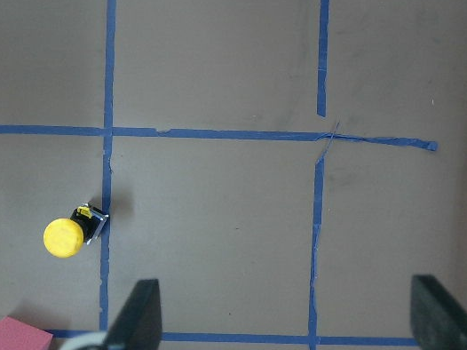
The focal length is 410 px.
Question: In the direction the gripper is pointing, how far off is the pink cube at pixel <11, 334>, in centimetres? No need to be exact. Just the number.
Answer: 26

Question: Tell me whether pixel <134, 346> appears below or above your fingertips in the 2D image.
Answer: below

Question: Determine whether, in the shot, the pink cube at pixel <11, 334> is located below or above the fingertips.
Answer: below

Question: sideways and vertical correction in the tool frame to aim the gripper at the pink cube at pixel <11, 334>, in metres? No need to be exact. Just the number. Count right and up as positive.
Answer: -0.27, -0.18

